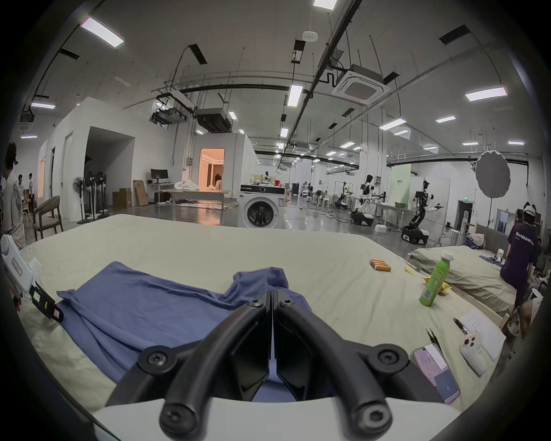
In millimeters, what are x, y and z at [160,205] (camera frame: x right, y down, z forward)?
(-4120, -563, 4867)

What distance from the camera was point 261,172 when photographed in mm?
8056

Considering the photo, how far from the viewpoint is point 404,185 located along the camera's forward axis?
3925 mm

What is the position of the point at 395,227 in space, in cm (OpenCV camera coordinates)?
(397.5, 21.0, 450.1)

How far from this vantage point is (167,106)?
421.5cm

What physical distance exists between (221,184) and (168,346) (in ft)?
23.366

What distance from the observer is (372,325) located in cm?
28.0

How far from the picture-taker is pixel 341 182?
779.7 centimetres

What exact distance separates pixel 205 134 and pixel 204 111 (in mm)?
1609

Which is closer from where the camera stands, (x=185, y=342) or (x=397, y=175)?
(x=185, y=342)

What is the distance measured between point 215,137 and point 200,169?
5.144 feet

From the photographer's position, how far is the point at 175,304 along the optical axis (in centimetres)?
30.3

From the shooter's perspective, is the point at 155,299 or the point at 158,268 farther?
the point at 158,268

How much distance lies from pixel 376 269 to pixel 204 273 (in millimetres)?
643

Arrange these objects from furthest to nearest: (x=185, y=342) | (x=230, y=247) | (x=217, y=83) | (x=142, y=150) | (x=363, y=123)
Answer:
(x=363, y=123) > (x=217, y=83) > (x=142, y=150) > (x=230, y=247) > (x=185, y=342)

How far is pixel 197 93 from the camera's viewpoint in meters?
4.771

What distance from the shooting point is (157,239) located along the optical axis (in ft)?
2.152

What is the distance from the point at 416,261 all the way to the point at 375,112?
7594mm

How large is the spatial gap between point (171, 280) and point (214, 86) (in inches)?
206.72

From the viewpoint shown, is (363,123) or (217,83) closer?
(217,83)

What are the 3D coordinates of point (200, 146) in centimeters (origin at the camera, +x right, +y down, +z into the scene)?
(-330.6, -326.3, 623.3)

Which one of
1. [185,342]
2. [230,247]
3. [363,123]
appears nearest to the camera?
[185,342]

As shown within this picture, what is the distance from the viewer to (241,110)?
24.524ft
